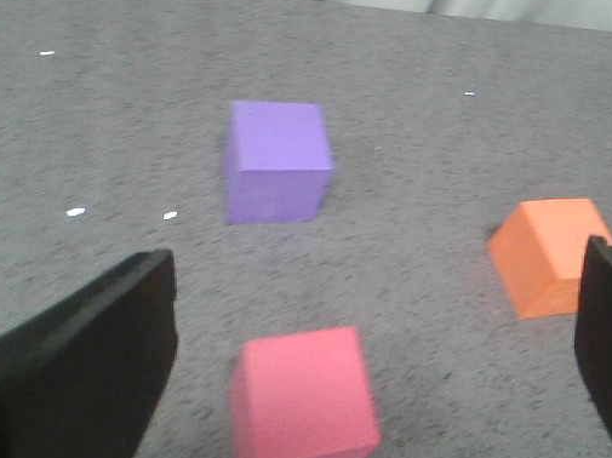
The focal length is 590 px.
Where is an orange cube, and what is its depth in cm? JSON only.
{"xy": [537, 247], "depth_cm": 40.4}
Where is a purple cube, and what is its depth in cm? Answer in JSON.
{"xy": [279, 164], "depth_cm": 37.9}
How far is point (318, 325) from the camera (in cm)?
37.9
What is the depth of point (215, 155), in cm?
44.5
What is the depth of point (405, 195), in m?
0.471
